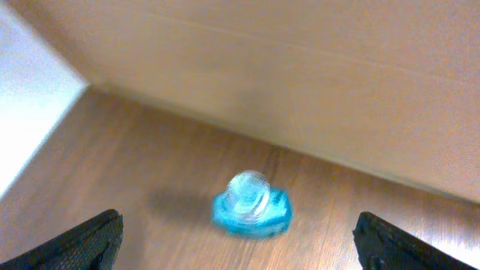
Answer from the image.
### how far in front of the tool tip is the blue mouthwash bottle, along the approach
12.7 centimeters

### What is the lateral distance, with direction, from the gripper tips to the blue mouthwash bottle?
right: 1.4 centimeters

